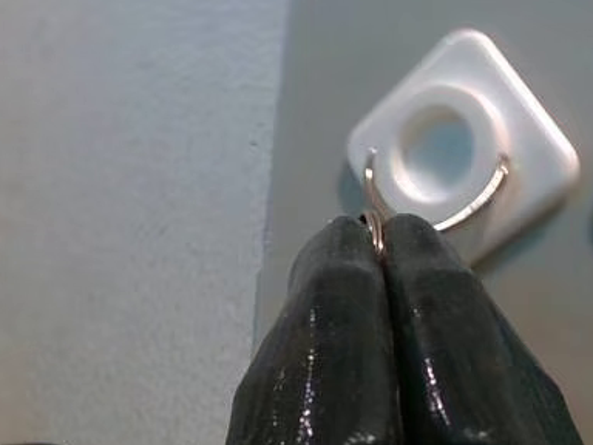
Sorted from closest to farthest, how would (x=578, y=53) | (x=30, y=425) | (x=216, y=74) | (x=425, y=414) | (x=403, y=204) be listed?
(x=425, y=414) → (x=578, y=53) → (x=403, y=204) → (x=216, y=74) → (x=30, y=425)

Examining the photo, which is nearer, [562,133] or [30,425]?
[562,133]

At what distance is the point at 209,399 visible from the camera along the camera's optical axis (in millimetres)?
188

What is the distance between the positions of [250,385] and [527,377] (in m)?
0.029

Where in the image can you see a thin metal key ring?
[374,223]

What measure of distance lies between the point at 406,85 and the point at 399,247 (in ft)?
0.235

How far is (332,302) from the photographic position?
2.76 inches

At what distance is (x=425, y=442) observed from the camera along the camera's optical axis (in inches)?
2.35

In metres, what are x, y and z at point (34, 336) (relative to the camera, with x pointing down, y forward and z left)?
(0.046, 0.260, 0.107)

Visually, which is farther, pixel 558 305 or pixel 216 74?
pixel 216 74

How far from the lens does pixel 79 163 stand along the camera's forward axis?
248 millimetres

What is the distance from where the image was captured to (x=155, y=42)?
220 mm

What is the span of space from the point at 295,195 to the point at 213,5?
75mm

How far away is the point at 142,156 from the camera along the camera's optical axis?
0.721 feet

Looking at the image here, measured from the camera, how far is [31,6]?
0.930ft

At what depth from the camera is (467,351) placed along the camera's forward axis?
0.208 ft

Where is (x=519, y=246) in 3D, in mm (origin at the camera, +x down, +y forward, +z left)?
(5, 128, -46)
